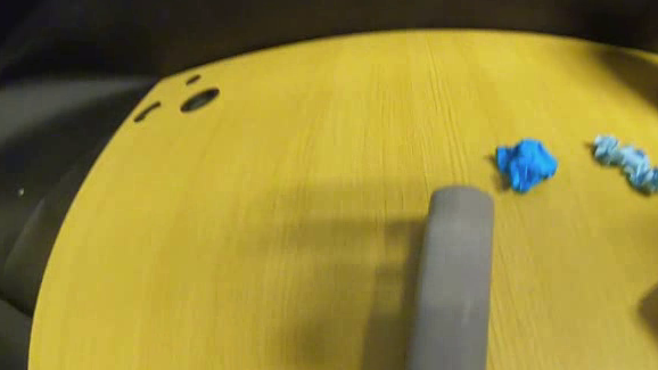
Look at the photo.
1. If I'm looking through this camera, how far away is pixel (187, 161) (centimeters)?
About 33.1 cm from the camera.
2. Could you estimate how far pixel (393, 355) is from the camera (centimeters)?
Roughly 16.5 cm from the viewpoint.
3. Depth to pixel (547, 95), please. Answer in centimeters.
Somewhere near 29.7 cm.
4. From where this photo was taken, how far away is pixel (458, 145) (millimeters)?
262 mm from the camera.
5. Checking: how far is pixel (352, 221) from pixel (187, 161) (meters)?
approx 0.190 m
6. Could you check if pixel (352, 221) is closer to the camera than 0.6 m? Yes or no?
yes
